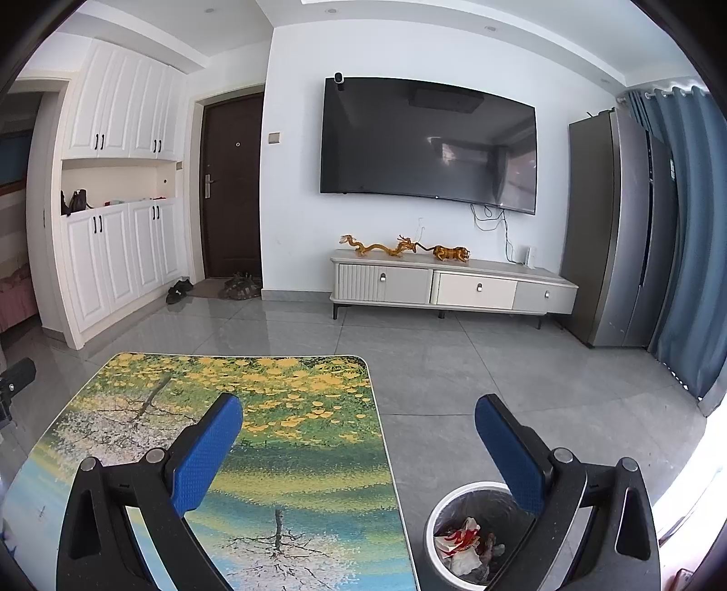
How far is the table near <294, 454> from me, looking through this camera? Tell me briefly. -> Depth: 1.0 ft.
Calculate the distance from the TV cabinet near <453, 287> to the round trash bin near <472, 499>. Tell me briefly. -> Roughly 4.7 ft.
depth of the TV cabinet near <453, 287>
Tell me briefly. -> Roughly 5.6 ft from the viewpoint.
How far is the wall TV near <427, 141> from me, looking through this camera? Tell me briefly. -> Its depth is about 5.1 ft.
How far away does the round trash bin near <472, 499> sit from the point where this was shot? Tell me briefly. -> Roughly 1.5 ft from the viewpoint.
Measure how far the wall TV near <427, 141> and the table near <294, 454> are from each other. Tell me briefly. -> Somewhere around 6.3 ft.
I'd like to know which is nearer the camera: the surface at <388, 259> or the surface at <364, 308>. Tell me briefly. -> That would be the surface at <388, 259>.
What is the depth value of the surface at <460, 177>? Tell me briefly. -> I'd estimate 5.4 ft.
